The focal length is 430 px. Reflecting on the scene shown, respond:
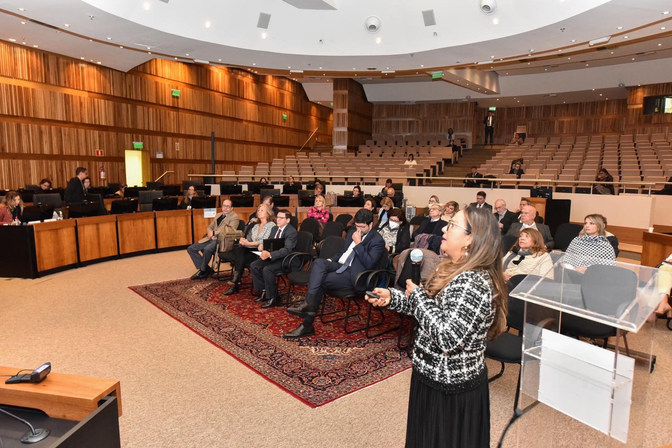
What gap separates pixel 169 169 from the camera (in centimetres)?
1454

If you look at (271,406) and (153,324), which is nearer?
(271,406)

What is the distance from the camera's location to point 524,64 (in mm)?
15016

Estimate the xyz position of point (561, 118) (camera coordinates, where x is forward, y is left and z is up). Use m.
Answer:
(20.34, -10.76, 5.04)

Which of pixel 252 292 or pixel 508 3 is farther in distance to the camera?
pixel 508 3

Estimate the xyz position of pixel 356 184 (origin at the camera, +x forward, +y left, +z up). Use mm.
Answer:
(12633, -596, 1174)

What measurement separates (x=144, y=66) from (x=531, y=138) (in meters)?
15.6

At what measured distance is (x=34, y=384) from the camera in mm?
1562

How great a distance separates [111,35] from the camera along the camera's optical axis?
9.49 m

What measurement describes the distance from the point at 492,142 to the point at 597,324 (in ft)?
65.2

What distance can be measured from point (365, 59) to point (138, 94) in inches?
279

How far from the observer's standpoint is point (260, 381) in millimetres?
3338

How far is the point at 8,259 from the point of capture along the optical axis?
20.0ft

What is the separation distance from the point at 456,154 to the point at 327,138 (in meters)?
8.12

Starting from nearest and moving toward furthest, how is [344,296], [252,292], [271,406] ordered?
1. [271,406]
2. [344,296]
3. [252,292]

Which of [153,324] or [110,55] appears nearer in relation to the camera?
[153,324]

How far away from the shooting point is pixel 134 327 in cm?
442

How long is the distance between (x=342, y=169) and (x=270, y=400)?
12.0m

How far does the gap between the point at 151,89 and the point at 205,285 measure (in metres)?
10.0

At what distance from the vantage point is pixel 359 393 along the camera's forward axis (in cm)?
314

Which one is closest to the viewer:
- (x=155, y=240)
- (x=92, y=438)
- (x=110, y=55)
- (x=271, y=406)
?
(x=92, y=438)

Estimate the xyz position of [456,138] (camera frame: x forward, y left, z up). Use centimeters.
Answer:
(2073, -588, 415)

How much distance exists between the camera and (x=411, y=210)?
856 centimetres
